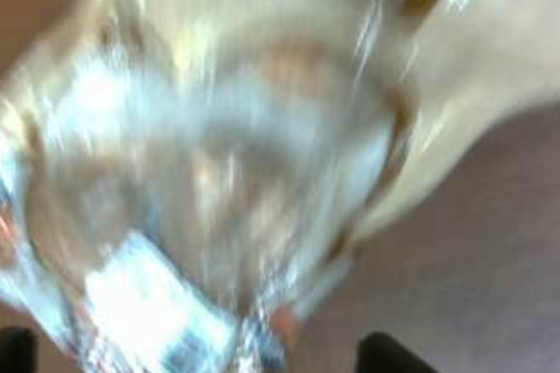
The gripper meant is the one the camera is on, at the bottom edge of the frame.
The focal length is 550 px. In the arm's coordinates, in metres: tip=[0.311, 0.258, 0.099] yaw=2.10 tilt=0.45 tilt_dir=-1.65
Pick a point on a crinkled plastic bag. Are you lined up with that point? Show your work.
Crinkled plastic bag: at (300, 40)
Where the gripper would land: (301, 222)
Error right in the picture ≈ -0.004 m
Error up in the picture ≈ 0.057 m
Picture right, in the arm's axes = (cos(yaw), sin(yaw)) = (cos(2.10), sin(2.10)) = (-0.505, 0.863)
Picture up, in the arm's axes = (-sin(yaw), cos(yaw)) = (-0.863, -0.505)
Move = error right * picture right + error up * picture up = -0.004 * (-0.505, 0.863) + 0.057 * (-0.863, -0.505) = (-0.047, -0.032) m
New position = tip + move = (0.311, 0.258) + (-0.047, -0.032) = (0.264, 0.226) m
Distance to move = sqrt((-0.047)^2 + (-0.032)^2) = 0.057 m
Lined up (within 0.02 m)? 0.057 >= 0.02, so no
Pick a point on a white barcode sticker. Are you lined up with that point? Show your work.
White barcode sticker: at (172, 331)
Where the gripper would land: (301, 222)
Error right in the picture ≈ -0.042 m
Error up in the picture ≈ -0.042 m
Picture right, in the arm's axes = (cos(yaw), sin(yaw)) = (cos(2.10), sin(2.10)) = (-0.505, 0.863)
Picture up, in the arm's axes = (-sin(yaw), cos(yaw)) = (-0.863, -0.505)
Move = error right * picture right + error up * picture up = -0.042 * (-0.505, 0.863) + (-0.042) * (-0.863, -0.505) = (0.057, -0.015) m
New position = tip + move = (0.311, 0.258) + (0.057, -0.015) = (0.368, 0.243) m
Distance to move = sqrt(0.057^2 + (-0.015)^2) = 0.059 m
Lined up (within 0.02 m)? 0.059 >= 0.02, so no
